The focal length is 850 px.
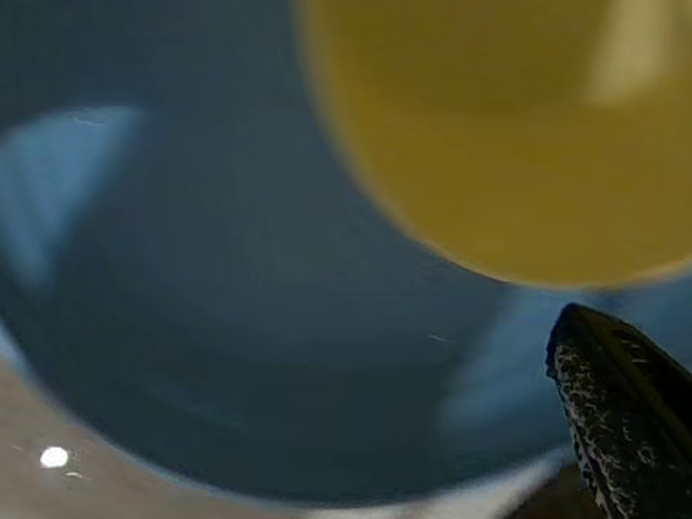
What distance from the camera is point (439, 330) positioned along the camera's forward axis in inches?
8.93

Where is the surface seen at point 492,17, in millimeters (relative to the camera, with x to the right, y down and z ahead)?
(28, -49, 188)

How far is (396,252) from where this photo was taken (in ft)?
0.72

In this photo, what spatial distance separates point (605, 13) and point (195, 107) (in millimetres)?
87

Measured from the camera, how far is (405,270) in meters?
0.22

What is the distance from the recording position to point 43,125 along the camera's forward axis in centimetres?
16.9

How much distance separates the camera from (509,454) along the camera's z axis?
0.724 feet

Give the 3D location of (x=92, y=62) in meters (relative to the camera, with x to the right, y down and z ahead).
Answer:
(-0.052, -0.041, 0.171)

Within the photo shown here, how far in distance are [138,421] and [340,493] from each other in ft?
0.18

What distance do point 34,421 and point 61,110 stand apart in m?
0.09

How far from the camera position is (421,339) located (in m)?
0.23

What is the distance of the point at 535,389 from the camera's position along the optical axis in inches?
8.98

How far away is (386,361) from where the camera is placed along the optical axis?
0.733 feet
